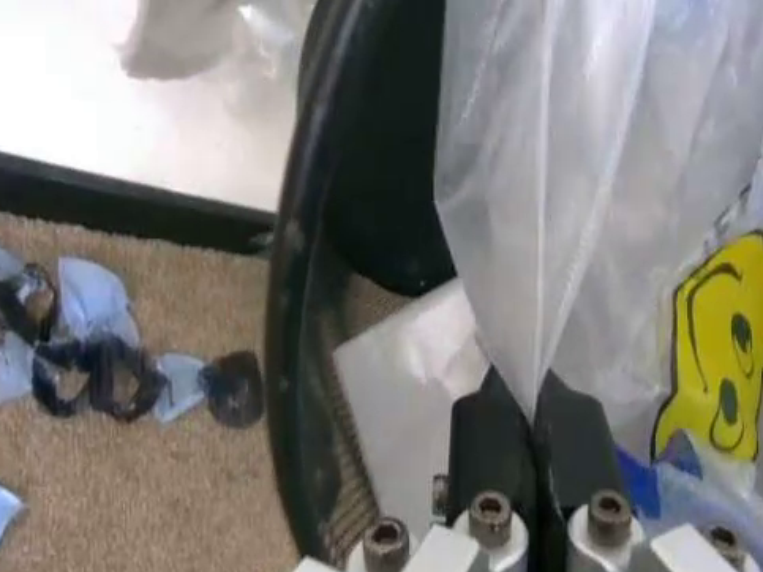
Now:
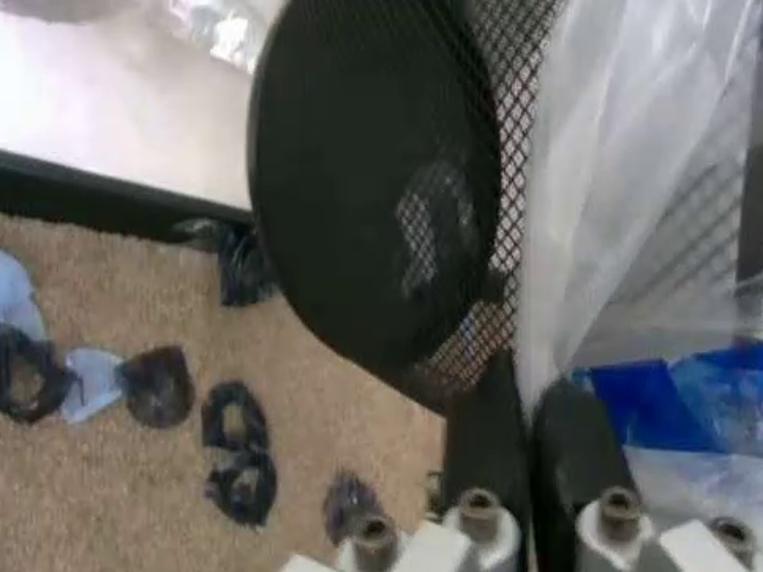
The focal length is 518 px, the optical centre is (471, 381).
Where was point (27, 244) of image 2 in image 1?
[123, 259]
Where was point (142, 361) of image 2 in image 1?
[221, 364]
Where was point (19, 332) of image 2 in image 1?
[119, 340]
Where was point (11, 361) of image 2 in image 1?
[113, 365]
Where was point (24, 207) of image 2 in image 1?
[121, 226]
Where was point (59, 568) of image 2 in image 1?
[154, 553]
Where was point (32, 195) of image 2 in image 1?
[128, 215]
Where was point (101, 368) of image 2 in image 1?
[187, 372]
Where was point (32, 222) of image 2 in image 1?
[127, 238]
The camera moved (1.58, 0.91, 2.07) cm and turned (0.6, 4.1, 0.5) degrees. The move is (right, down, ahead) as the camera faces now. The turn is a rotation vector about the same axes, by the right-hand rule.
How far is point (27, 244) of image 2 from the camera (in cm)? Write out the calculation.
In image 1: (123, 259)
Lens distortion: small, but non-square pixels can throw off triangulation
Estimated depth ≈ 41.7 cm
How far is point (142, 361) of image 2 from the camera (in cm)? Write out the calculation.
In image 1: (221, 364)
Lens distortion: small
With the camera's turn undone = (221, 364) rotated by (-0.6, -4.1, -0.5) degrees = (174, 371)
Shift in x = 174 - 142 = 32 px
Pixels from centre = 174 - 471 = -297 px
Depth = (focal length × move right - pixels from centre × move ahead) / shift = (518 × 1.58 - (-297) × 2.07) / 32 = (818.44 - (-614.79)) / 32 = 1433.23 / 32 = 44.8 cm
